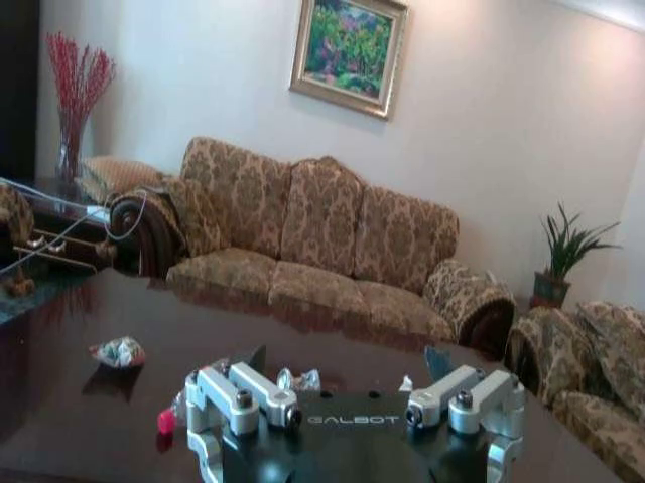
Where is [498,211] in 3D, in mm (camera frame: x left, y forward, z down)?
(-1467, 2787, -213)

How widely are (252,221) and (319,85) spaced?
97.3 cm

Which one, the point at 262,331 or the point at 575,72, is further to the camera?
the point at 575,72

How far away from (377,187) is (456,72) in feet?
3.210

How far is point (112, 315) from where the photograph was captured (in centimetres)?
100.8

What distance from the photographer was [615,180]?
2.839 meters

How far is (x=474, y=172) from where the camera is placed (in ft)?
8.955

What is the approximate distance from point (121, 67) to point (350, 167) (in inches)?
71.38

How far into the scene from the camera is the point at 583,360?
1.575m

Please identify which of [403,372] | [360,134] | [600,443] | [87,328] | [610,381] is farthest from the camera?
[360,134]

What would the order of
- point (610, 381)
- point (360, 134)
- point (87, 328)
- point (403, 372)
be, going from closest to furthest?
point (87, 328) → point (403, 372) → point (610, 381) → point (360, 134)

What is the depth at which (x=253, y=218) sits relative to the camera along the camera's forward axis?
2.288 metres

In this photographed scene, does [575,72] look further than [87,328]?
Yes

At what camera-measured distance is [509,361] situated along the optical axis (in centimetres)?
186.5

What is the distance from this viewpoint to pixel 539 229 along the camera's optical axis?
283.6 centimetres

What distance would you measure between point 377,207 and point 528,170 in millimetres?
1416

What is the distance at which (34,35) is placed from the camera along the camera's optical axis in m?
2.292

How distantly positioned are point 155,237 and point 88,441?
1.233 metres

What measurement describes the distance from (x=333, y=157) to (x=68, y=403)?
7.134 feet

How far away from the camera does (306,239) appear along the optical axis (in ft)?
7.664

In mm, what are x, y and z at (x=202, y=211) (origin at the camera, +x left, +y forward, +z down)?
(743, 1948, -149)

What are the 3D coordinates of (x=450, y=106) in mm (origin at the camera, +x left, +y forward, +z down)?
(-1007, 2647, -845)

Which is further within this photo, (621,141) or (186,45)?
(621,141)
